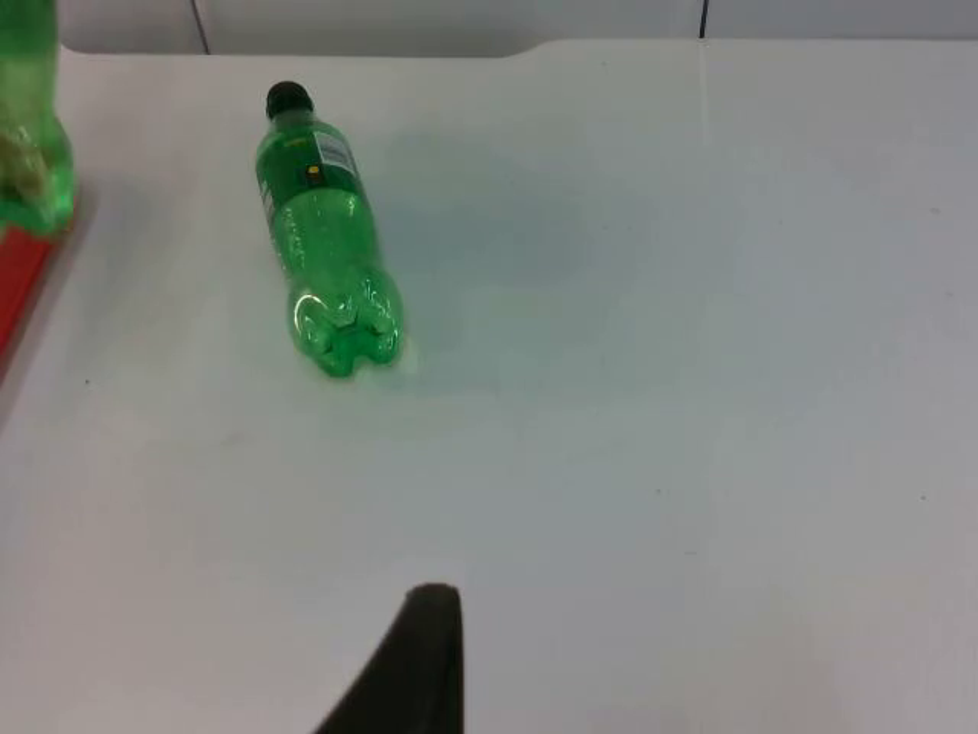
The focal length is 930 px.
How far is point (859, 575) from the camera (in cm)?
42.8
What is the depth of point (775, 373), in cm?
50.7
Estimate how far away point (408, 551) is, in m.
0.45
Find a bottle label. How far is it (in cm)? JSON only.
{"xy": [303, 161], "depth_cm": 52.8}
